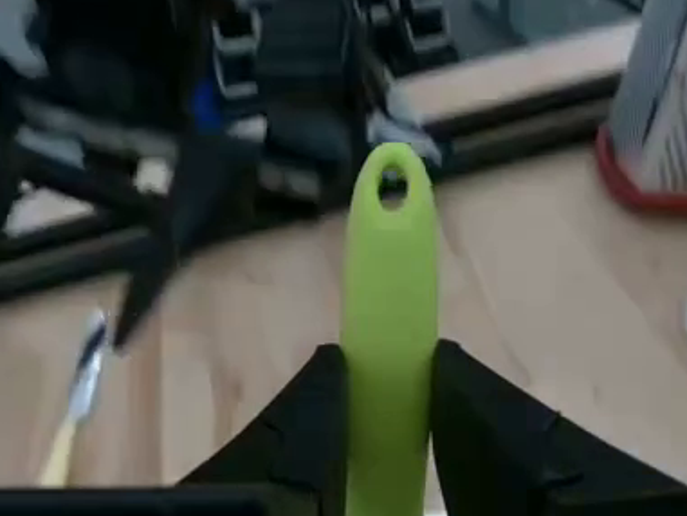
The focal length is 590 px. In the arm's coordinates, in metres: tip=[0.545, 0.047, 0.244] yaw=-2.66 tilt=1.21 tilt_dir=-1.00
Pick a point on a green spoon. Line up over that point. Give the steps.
Green spoon: pixel (390, 318)
Where the gripper would land: (383, 370)
Offset right in the picture ≈ 0.003 m
Offset up in the picture ≈ -0.001 m
Picture right, in the arm's axes = (cos(yaw), sin(yaw)) = (cos(-2.66), sin(-2.66)) = (-0.886, -0.463)
Picture up, in the arm's axes = (-sin(yaw), cos(yaw)) = (0.463, -0.886)
Move = offset right * picture right + offset up * picture up = 0.003 * (-0.886, -0.463) + (-0.001) * (0.463, -0.886) = (-0.003, -0.001) m
Goal = tip + move = (0.545, 0.047) + (-0.003, -0.001) = (0.542, 0.046) m
Length of the move = sqrt((-0.003)^2 + (-0.001)^2) = 0.003 m
Lined up already (within 0.02 m)? 0.003 < 0.02, so yes
